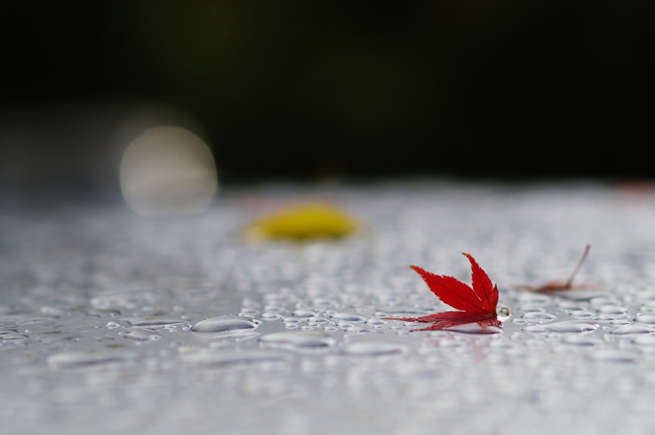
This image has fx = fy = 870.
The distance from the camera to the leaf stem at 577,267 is 33.9 centimeters.
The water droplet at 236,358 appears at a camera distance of 25.4 centimeters.
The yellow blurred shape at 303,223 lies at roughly 49.4 centimeters from the camera.
